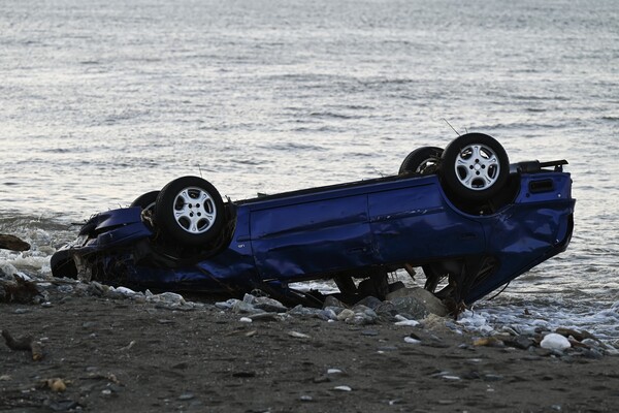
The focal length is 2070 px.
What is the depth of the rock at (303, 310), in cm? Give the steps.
Opposite edges: (290, 309), (321, 312)
True span: about 23.7 cm
Span in the image = sqrt((321 - 290)^2 + (312 - 309)^2) = 31 px
Distance from the camera = focal length * true span / span in the image = 2070 * 23.7 / 31 = 1582.5 cm
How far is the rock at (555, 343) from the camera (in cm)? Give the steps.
Opposite edges: (540, 341), (571, 346)
True span: about 20.6 cm
Span in the image = sqrt((571 - 540)^2 + (346 - 341)^2) = 31 px
Distance from the camera = focal length * true span / span in the image = 2070 * 20.6 / 31 = 1375.5 cm
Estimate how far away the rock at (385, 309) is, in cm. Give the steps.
Opposite edges: (375, 310), (396, 310)
True span: about 17.1 cm
Span in the image = 396 - 375 = 21 px
Distance from the camera = focal length * true span / span in the image = 2070 * 17.1 / 21 = 1685.6 cm
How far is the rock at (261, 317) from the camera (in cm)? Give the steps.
Opposite edges: (248, 317), (277, 315)
True span: about 20.3 cm
Span in the image = sqrt((277 - 248)^2 + (317 - 315)^2) = 29 px
Distance from the camera = focal length * true span / span in the image = 2070 * 20.3 / 29 = 1449.0 cm
